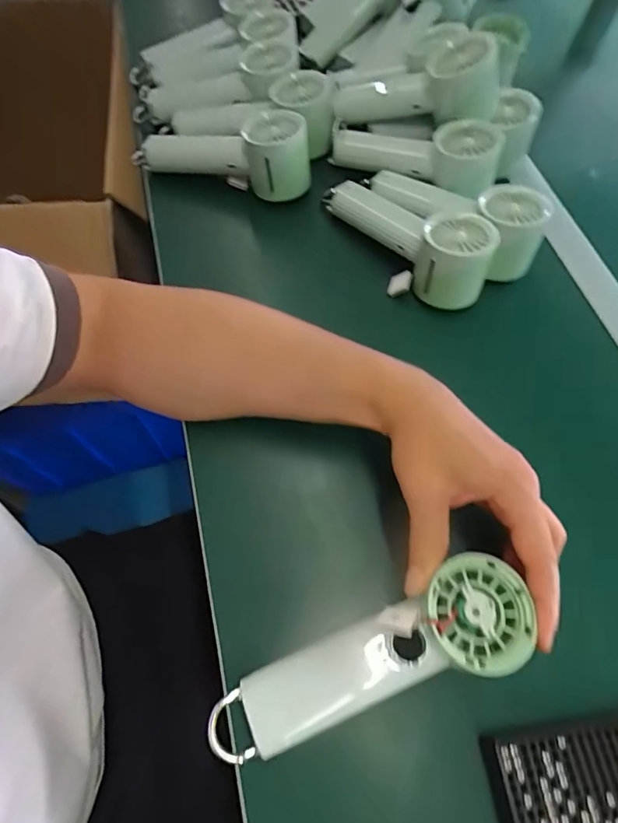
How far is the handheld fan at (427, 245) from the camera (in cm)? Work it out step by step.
Endpoints: (323, 199), (499, 245)
Actual size: about 17.0 cm
Size in pixels = sqrt((499 - 323)^2 + (245 - 199)^2) = 182 px
Focal length: about 460 px
Distance from the camera = focal length * actual size / size in pixels = 460 * 17.0 / 182 = 43.0 cm
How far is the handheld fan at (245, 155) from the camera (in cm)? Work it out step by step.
Endpoints: (138, 155), (309, 155)
Actual size: about 17.4 cm
Size in pixels = 309 - 138 = 171 px
Distance from the camera = focal length * actual size / size in pixels = 460 * 17.4 / 171 = 46.8 cm
